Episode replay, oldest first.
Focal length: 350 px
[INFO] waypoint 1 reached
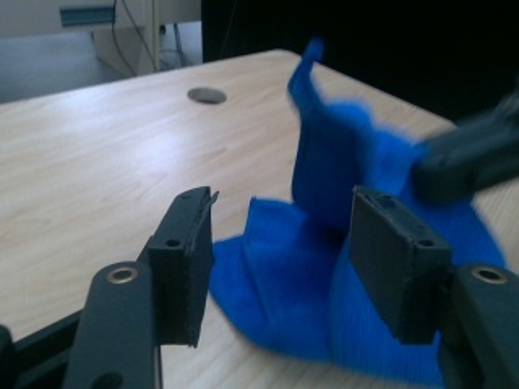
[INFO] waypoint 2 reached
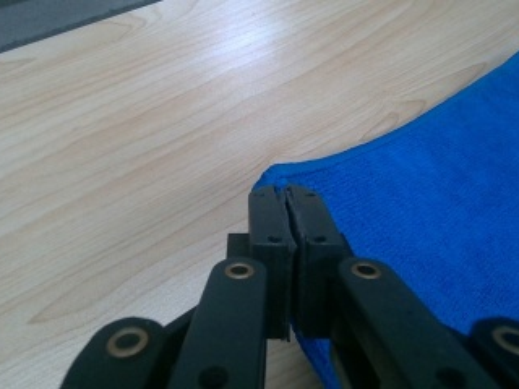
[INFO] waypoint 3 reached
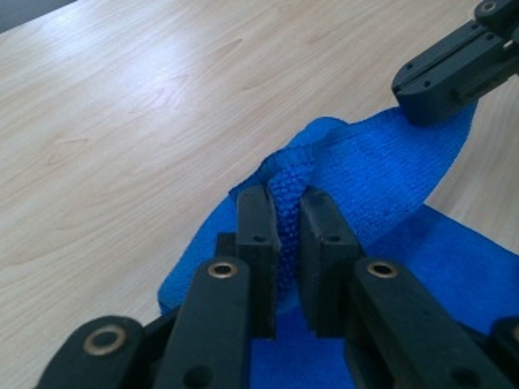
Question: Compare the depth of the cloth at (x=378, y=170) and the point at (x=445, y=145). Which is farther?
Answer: the point at (x=445, y=145)

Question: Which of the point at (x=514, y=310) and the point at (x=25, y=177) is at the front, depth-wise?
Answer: the point at (x=514, y=310)

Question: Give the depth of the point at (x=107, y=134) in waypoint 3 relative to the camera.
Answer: ~9.9 inches

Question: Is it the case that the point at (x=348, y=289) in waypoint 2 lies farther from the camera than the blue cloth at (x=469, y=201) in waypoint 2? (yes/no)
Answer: no

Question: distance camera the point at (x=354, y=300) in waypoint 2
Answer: ~2.6 inches

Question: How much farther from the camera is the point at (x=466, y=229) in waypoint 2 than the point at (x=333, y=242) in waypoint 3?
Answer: 4.5 inches

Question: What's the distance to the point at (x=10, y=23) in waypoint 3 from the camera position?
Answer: ~55.6 inches

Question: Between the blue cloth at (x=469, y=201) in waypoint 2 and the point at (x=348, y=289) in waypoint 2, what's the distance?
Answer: ~6.5 inches

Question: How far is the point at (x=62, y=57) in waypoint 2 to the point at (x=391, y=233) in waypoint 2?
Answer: ~9.3 inches

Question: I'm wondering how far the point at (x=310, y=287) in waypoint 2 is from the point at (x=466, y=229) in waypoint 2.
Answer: ~5.7 inches

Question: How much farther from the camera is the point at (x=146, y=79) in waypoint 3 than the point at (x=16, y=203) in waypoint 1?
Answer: 1.6 inches

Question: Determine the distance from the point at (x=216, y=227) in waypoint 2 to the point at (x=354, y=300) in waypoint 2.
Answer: ~4.7 inches

